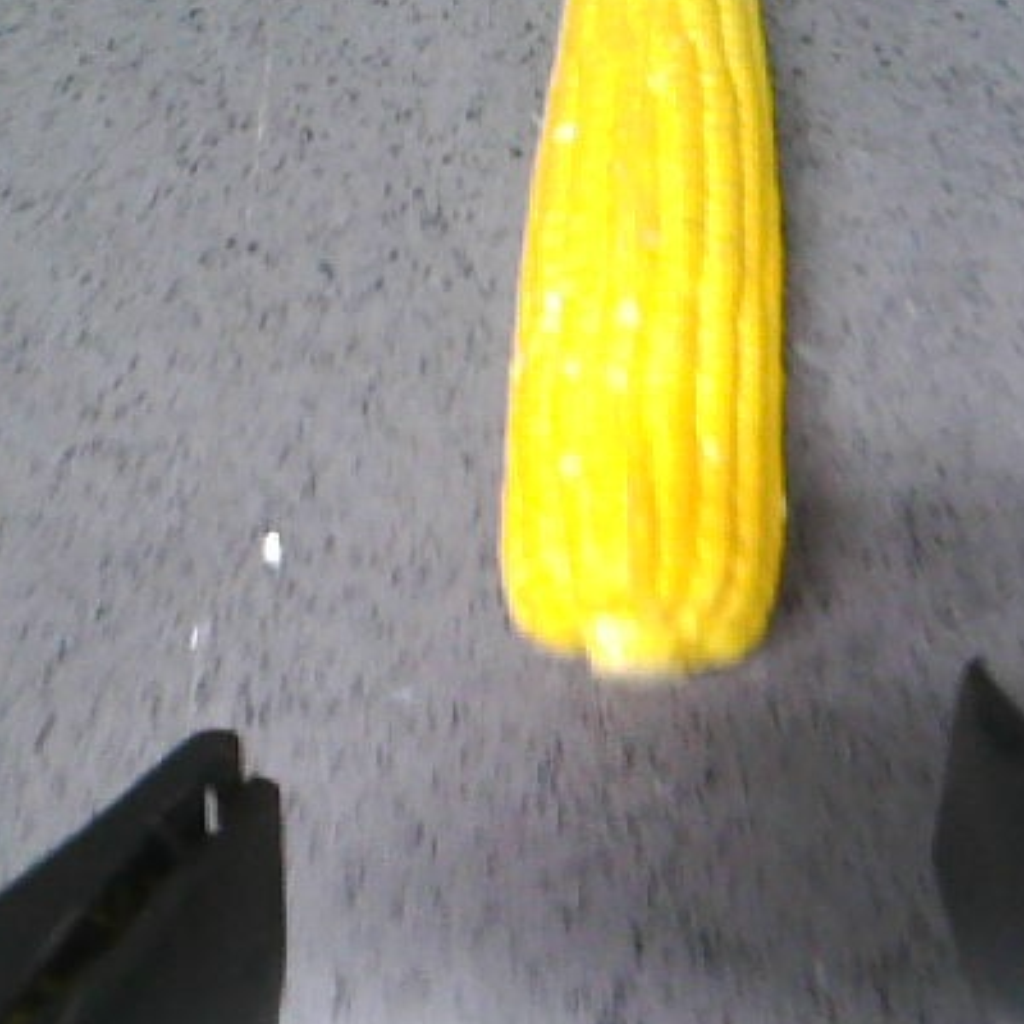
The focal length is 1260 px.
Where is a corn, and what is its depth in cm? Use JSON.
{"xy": [646, 321], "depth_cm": 22.2}
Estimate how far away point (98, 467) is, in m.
0.265
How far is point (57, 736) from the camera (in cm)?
24.8
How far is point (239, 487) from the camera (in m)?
0.263
